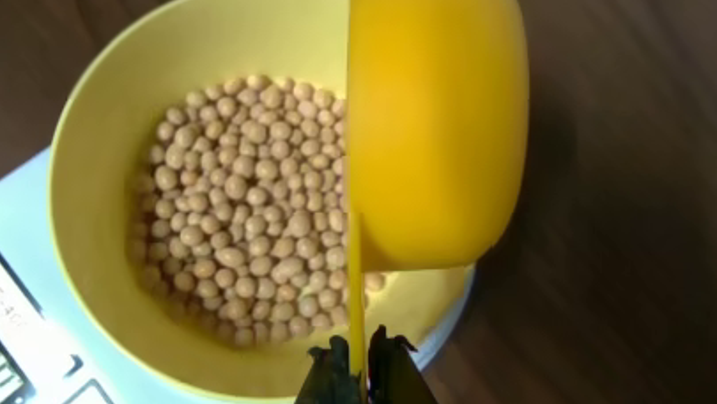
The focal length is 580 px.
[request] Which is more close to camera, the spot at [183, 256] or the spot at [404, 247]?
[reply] the spot at [404, 247]
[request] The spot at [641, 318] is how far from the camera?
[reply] 25.2cm
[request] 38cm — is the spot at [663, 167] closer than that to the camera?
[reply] yes
